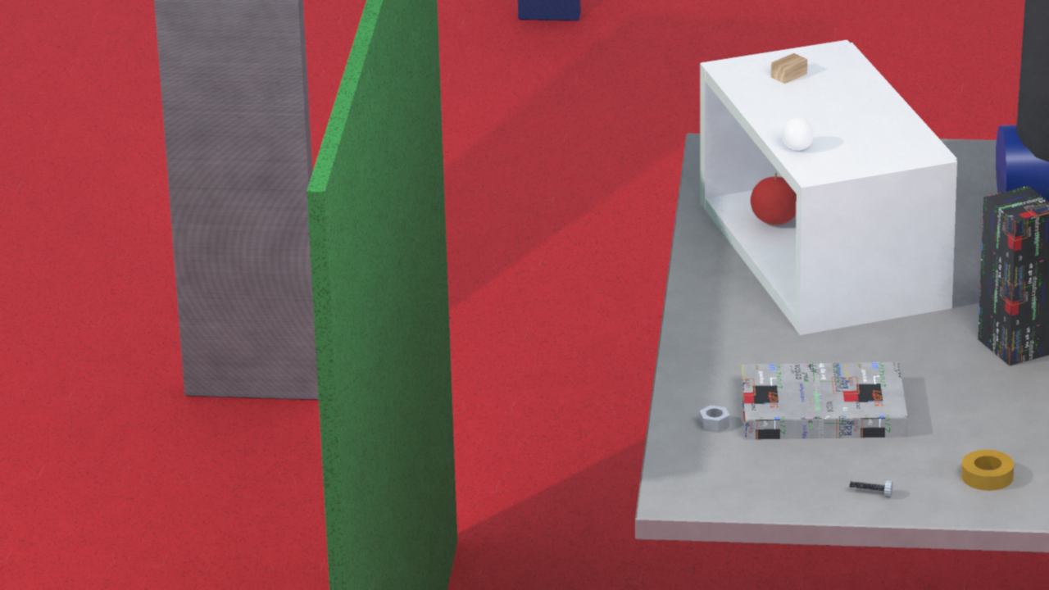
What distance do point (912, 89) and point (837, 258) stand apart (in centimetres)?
221.8

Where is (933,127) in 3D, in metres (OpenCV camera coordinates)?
(0.719, -0.294, 6.818)

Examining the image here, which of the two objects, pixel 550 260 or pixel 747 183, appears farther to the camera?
pixel 550 260

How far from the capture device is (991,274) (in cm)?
472.4

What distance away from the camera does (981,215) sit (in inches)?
199.93

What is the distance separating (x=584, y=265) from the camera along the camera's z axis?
21.022 ft

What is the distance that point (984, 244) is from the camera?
4.721 m

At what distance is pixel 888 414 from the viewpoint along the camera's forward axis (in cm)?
459.2

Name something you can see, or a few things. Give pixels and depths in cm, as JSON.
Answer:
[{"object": "block", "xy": [788, 68], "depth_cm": 496.1}, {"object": "bolt", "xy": [874, 487], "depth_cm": 448.0}]

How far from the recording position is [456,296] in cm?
632.5

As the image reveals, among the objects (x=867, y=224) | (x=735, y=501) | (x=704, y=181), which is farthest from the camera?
(x=704, y=181)

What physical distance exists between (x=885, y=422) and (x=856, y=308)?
270mm

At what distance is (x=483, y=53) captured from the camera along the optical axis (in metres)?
7.123

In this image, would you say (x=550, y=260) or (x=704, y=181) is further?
(x=550, y=260)

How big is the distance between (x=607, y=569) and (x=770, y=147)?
0.999m

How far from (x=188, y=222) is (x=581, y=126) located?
1.142 metres

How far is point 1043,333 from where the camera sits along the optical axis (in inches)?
186.47

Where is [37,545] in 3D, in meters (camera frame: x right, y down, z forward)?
(-0.715, 0.368, 5.698)
